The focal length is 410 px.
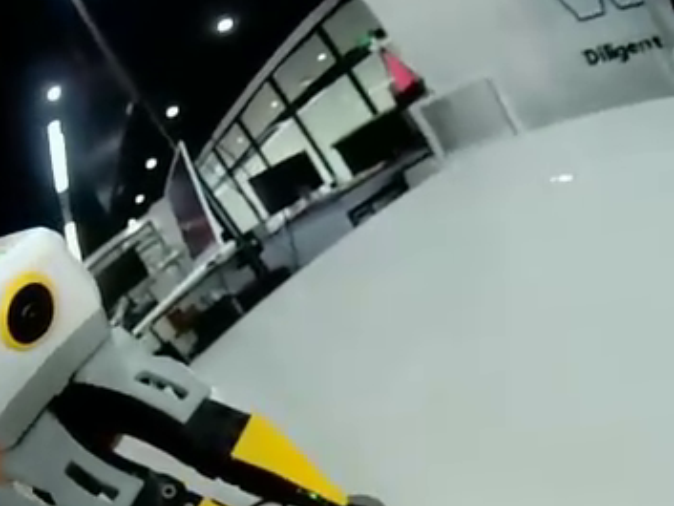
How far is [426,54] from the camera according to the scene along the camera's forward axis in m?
2.265

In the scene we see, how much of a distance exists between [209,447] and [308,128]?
4048 mm

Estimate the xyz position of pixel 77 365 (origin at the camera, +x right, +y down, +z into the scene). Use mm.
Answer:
(-100, 35, 127)

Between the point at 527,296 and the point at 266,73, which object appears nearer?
the point at 527,296

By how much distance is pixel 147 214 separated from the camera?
14.706ft

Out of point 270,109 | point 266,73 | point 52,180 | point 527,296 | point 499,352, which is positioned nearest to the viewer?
point 499,352

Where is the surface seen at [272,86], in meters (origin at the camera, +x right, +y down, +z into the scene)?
(-0.677, -1.747, 3.903)

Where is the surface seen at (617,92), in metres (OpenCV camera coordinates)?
(1.515, -1.044, 1.780)

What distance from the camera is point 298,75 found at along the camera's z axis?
12.071 feet

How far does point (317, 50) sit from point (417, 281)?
11.922 feet

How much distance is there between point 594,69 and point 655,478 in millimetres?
2466

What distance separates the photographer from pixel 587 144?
0.551m

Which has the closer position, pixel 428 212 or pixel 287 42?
pixel 428 212

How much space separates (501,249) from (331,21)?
355.2 cm

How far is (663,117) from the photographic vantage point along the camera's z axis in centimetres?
51.6

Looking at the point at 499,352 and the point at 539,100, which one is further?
the point at 539,100

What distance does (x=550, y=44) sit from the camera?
187.3 cm

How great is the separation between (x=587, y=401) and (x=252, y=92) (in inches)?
169.68

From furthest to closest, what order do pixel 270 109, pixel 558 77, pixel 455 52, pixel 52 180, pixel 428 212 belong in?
pixel 270 109
pixel 52 180
pixel 455 52
pixel 558 77
pixel 428 212

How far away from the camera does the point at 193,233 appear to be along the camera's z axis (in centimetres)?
88.7

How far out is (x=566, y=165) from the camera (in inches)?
19.26

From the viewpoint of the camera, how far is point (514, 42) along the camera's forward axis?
1.981 metres

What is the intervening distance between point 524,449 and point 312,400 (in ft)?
0.539
